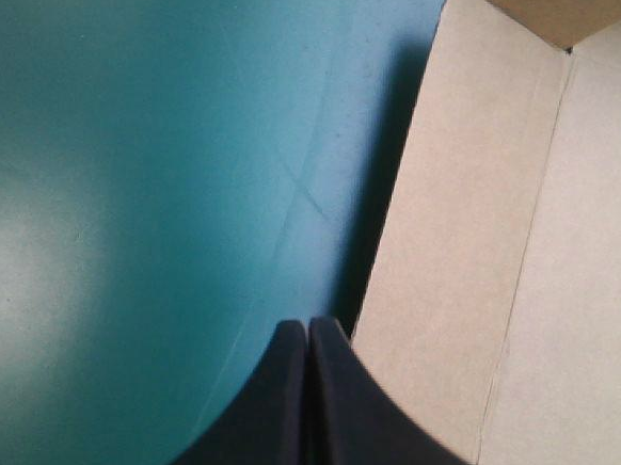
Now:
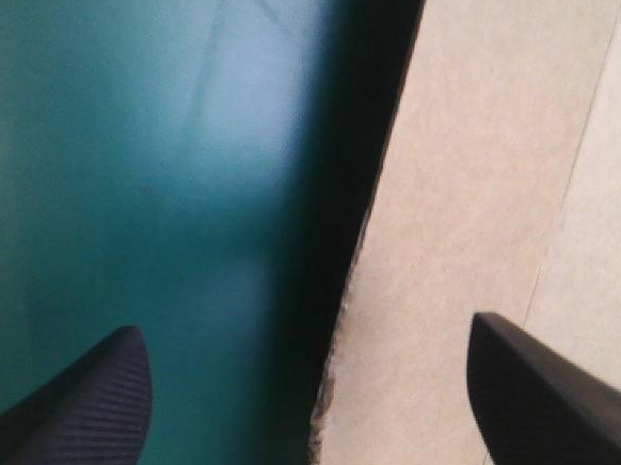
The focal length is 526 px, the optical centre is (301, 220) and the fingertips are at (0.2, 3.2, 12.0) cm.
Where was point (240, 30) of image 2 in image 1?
[302, 215]
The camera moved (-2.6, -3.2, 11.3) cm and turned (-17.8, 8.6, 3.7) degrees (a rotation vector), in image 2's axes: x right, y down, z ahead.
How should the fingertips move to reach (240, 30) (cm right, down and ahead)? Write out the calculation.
Match in image 1: (302, 215)
Lens distortion: small
Without the rotation = (302, 215) rotated by (17.8, -8.6, -3.7) degrees = (214, 47)
Disparity in x = 214 - 240 = -26 px
Pixels from centre = 214 - 301 = -87 px
Depth = (focal length * move right - pixels from centre * move ahead) / disparity = (526 * (-2.6) - (-87) * 11.3) / (-26) = (-1367.6 - (-983.1)) / (-26) = -384.5 / (-26) = 14.8 cm
Right of the camera = (x - centre x) * depth / focal length = (240 - 301) * 14.8 / 526 = -1.7 cm
Down from the camera = (y - centre y) * depth / focal length = (30 - 220) * 14.8 / 526 = -5.3 cm
Offset = (right, down, depth) - fingertips = (-1.7, -5.3, 14.8) - (0.2, 3.2, 12.0) = (-1.9, -8.5, 2.8) cm
Between the fingers? no
